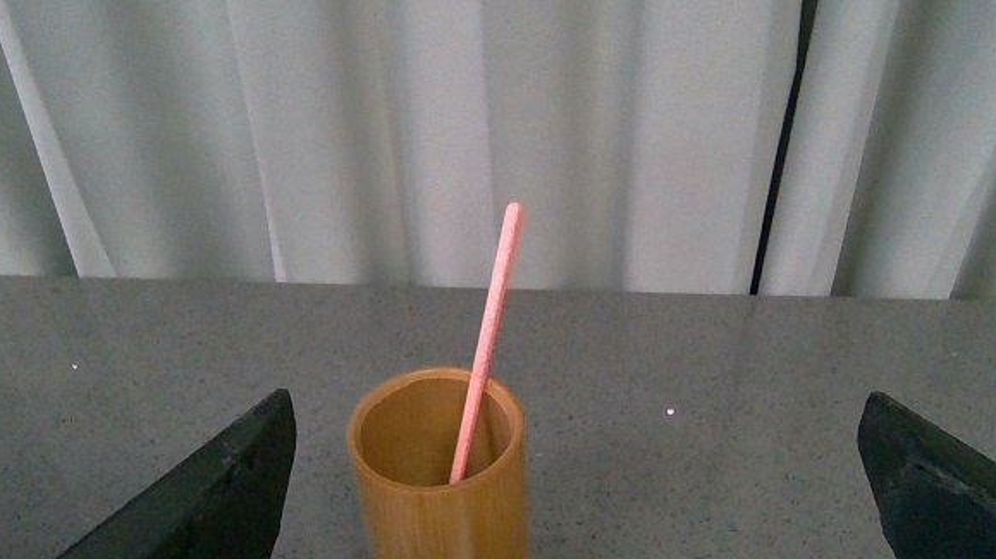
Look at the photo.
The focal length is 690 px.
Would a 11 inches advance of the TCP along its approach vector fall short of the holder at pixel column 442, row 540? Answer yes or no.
No
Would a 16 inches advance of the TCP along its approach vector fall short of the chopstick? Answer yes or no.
No
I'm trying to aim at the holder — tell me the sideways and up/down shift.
1.4 inches to the left, 7.2 inches down
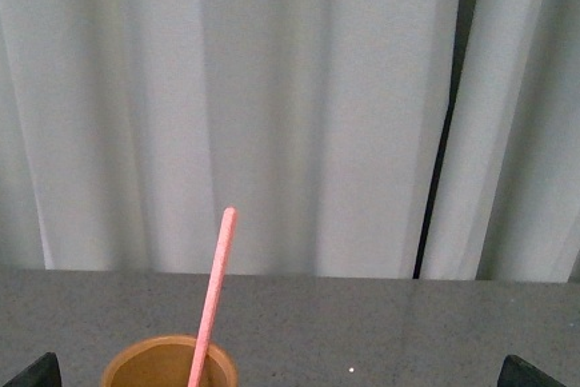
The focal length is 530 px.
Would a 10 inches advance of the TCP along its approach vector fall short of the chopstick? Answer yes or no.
No
